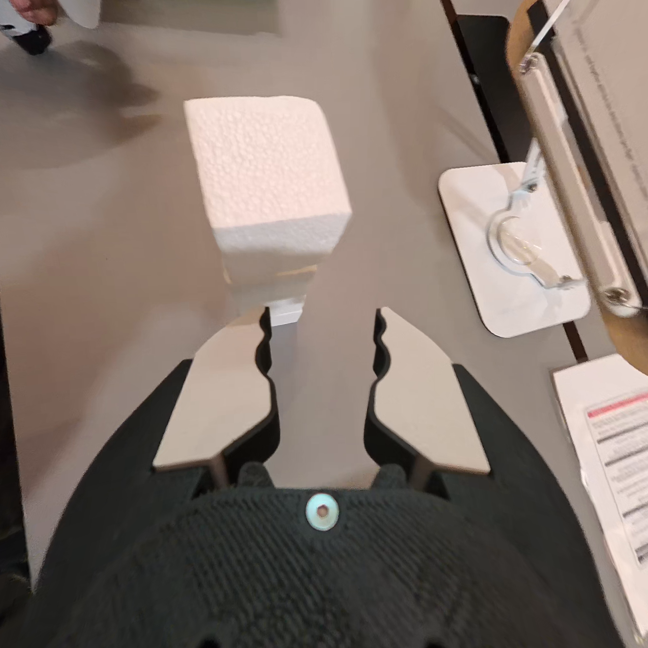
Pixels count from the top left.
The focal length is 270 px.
How far away from the viewer does the printed sheet at x=610, y=456 sit? Answer in mm. A rough figure will do. Answer in JSON.
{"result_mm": 325}
How far back from the lens is the foam block at x=263, y=182? Answer in mm. A rough figure will do. Answer in JSON.
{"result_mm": 90}
Measure the document stand at x=508, y=252 to the foam block at x=263, y=182, straight line. Answer in mm. A rough figure will do. Answer in JSON.
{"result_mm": 354}
From the camera's point of view, is the document stand at x=508, y=252 more than 500 mm away? Answer in JSON.
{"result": false}
The printed sheet at x=610, y=456 and the spot at pixel x=161, y=332: distance? Answer in mm. A rough figure will do. Answer in JSON.
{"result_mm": 523}
Is the gap between the camera and the spot at pixel x=72, y=234 smaller than 190 mm? Answer in JSON.
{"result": false}
Relative to the camera, is the spot at pixel x=97, y=429 farther off than the spot at pixel x=356, y=257? Answer in JSON.
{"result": false}
